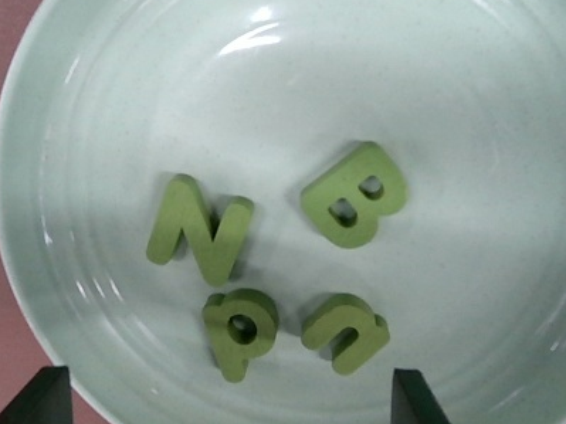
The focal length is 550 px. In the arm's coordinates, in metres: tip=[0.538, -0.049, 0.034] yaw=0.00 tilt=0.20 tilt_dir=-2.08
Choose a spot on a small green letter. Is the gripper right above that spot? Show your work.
Small green letter: at (240, 319)
Where the gripper would land: (243, 349)
Offset right in the picture ~ -0.002 m
Offset up in the picture ~ 0.008 m
Picture right, in the arm's axes = (cos(yaw), sin(yaw)) = (cos(0.00), sin(0.00)) = (1.000, 0.000)
Picture up, in the arm's axes = (-sin(yaw), cos(yaw)) = (0.000, 1.000)
Move = offset right * picture right + offset up * picture up = -0.002 * (1.000, 0.000) + 0.008 * (0.000, 1.000) = (-0.002, 0.008) m
New position = tip + move = (0.538, -0.049) + (-0.002, 0.008) = (0.536, -0.041) m
Length of the move = sqrt((-0.002)**2 + 0.008**2) = 0.008 m
Lined up (within 0.02 m)? 0.008 < 0.02, so yes
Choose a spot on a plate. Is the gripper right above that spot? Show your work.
Plate: at (300, 7)
Where the gripper would land: (243, 349)
Offset right in the picture ~ 0.020 m
Offset up in the picture ~ 0.112 m
Picture right, in the arm's axes = (cos(yaw), sin(yaw)) = (cos(0.00), sin(0.00)) = (1.000, 0.000)
Picture up, in the arm's axes = (-sin(yaw), cos(yaw)) = (0.000, 1.000)
Move = offset right * picture right + offset up * picture up = 0.020 * (1.000, 0.000) + 0.112 * (0.000, 1.000) = (0.020, 0.112) m
New position = tip + move = (0.538, -0.049) + (0.020, 0.112) = (0.558, 0.063) m
Length of the move = sqrt(0.020**2 + 0.112**2) = 0.114 m
Lined up (within 0.02 m)? 0.114 >= 0.02, so no
